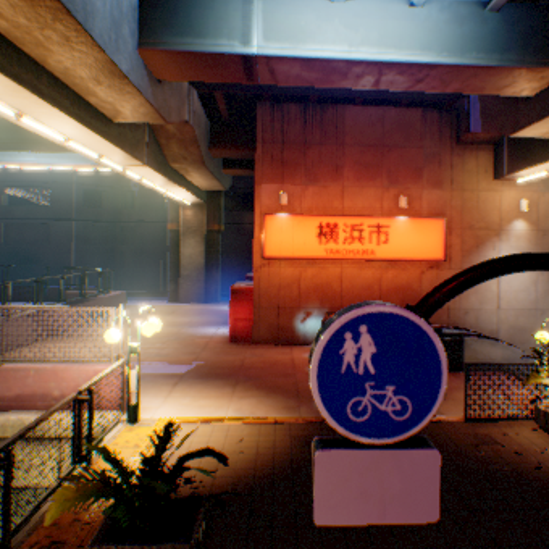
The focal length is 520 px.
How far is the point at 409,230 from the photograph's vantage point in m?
18.6

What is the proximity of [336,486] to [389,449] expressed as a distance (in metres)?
0.25

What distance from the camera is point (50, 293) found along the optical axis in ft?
109

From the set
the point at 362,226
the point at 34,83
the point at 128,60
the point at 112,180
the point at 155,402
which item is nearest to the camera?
the point at 34,83

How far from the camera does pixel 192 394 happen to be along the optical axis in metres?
12.5

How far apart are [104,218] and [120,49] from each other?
122 ft

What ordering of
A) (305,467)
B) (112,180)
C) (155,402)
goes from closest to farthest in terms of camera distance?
(305,467), (155,402), (112,180)

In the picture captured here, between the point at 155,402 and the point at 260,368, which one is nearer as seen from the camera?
the point at 155,402

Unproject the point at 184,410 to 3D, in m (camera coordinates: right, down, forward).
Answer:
(-1.82, 2.83, 11.29)

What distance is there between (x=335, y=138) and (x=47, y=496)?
14759 millimetres

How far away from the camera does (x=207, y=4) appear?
435 inches

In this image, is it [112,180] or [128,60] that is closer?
[128,60]

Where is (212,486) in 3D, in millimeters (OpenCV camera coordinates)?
(-846, 3023, 7741)

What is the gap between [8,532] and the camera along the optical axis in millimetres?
6115

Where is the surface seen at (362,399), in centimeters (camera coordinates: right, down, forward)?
(36, 49, 205)

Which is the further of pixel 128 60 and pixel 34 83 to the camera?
pixel 128 60

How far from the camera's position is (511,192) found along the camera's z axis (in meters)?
18.7

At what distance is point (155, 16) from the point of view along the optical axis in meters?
11.1

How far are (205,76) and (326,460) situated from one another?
39.9 ft

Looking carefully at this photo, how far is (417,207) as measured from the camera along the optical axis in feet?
61.6

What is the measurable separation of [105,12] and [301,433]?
27.3 feet

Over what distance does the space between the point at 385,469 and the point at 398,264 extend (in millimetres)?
17402

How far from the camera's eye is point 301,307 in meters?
19.0
